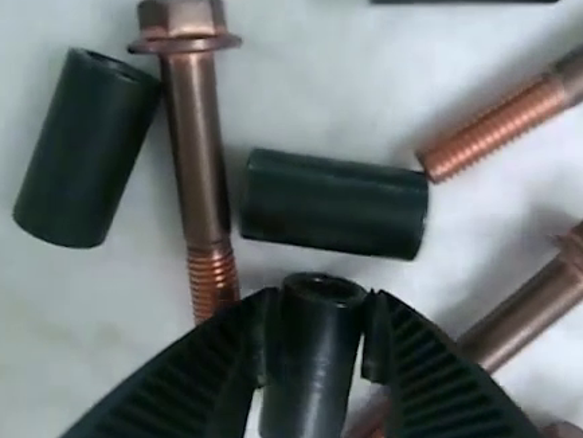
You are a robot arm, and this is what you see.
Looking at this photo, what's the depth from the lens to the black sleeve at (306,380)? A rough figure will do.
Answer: ~4 in
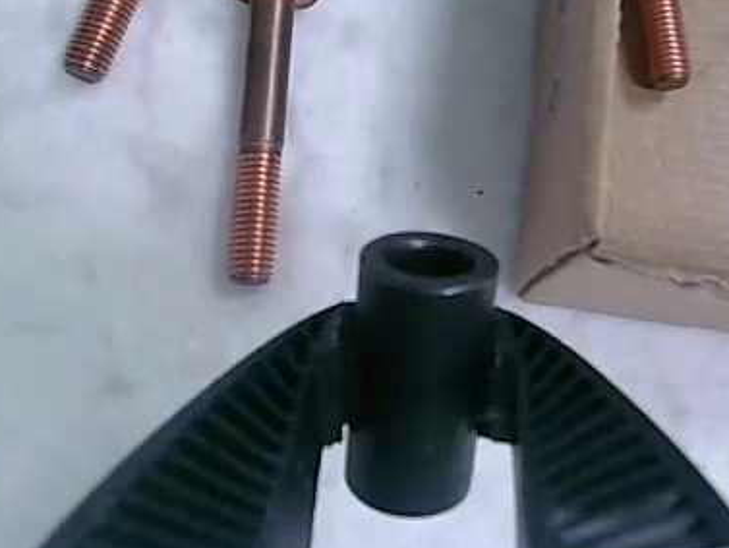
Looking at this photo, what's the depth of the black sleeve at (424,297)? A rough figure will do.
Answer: ~5 in
